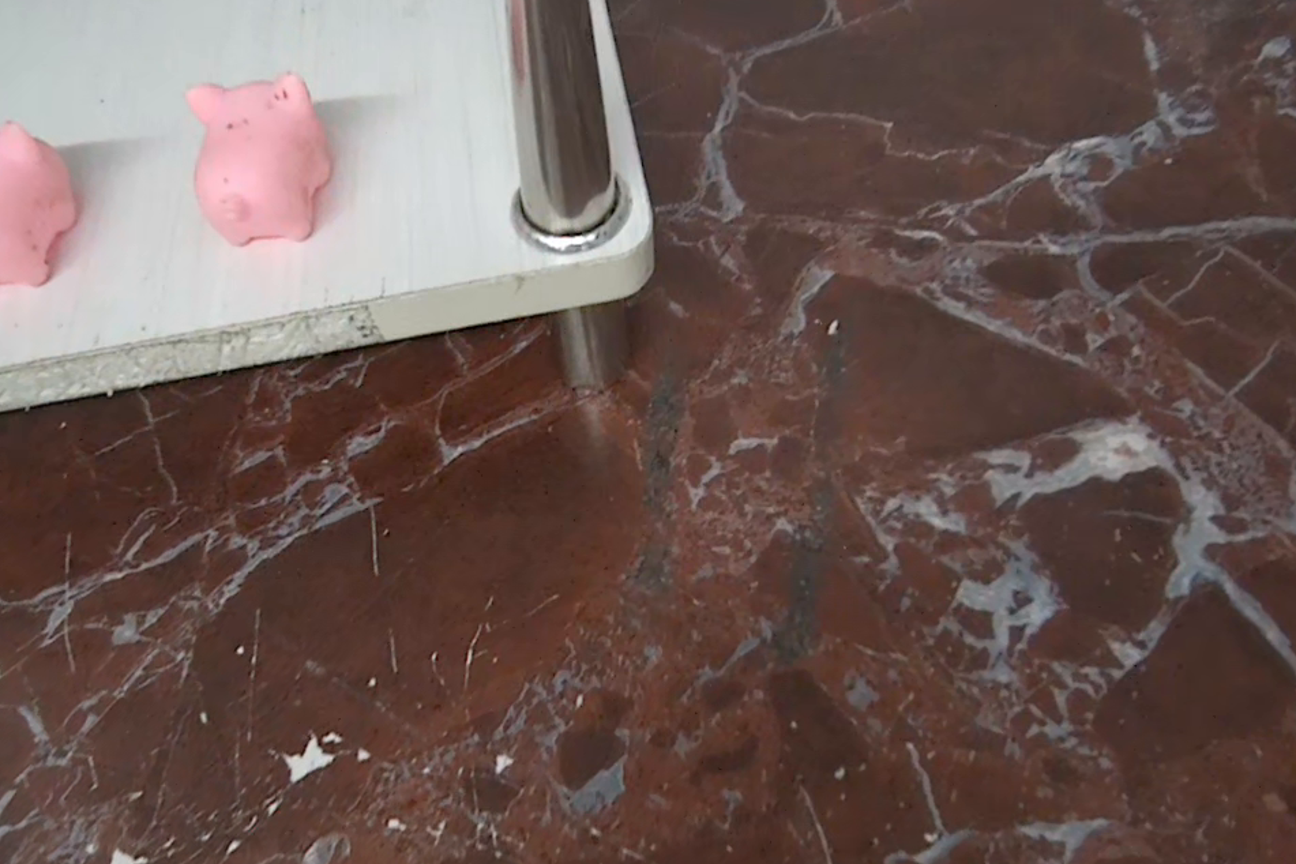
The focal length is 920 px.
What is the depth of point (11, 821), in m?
0.242
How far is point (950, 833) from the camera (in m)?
0.217
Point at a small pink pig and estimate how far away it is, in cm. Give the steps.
Position in the image: (259, 175)
Edges: (254, 83), (269, 235)
Size in the image = √((269 - 254)² + (235 - 83)²) = 153 px
Physical size ≈ 3.8 cm
Distance from the camera = focal length × physical size / size in the image = 920 × 3.8 / 153 = 22.8 cm
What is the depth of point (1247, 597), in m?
0.238
